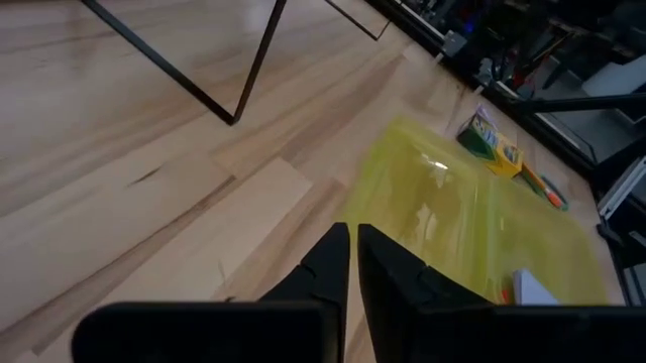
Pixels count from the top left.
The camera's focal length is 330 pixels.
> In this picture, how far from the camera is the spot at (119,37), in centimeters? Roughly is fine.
Approximately 30 centimeters.
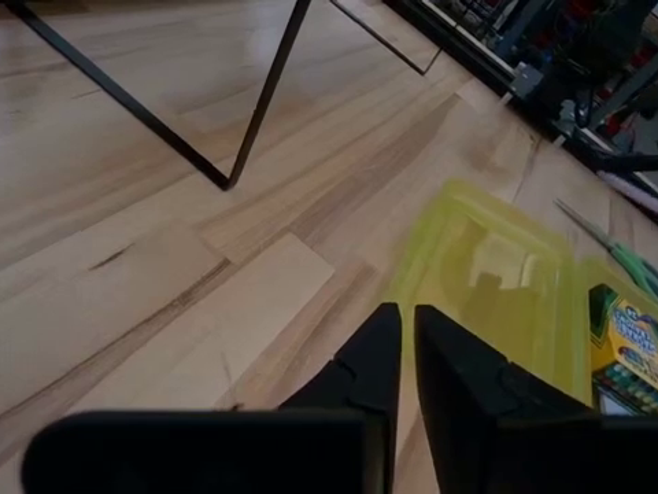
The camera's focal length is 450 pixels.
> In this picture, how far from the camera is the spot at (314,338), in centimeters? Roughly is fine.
Approximately 26 centimeters.
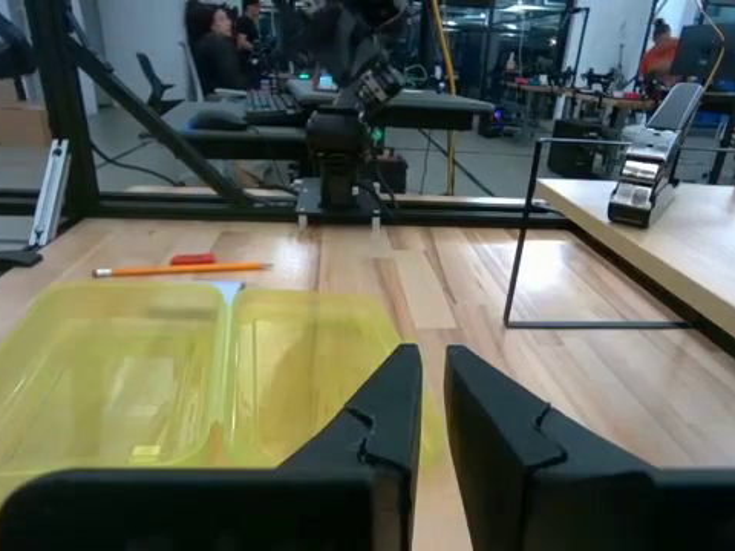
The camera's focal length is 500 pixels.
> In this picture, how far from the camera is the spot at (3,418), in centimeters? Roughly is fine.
Approximately 34 centimeters.
